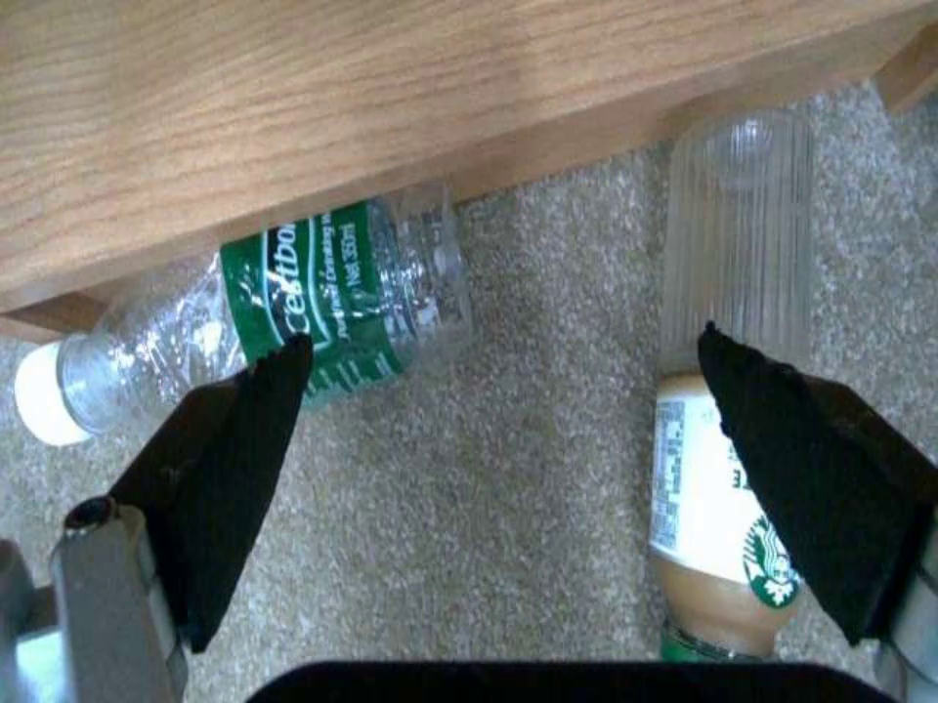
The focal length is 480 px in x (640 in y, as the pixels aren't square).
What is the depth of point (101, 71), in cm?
16.7
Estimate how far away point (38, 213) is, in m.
0.162
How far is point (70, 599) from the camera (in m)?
0.061
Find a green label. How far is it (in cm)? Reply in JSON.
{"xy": [301, 276], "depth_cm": 16.6}
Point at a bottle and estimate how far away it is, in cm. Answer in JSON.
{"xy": [366, 276], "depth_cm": 16.5}
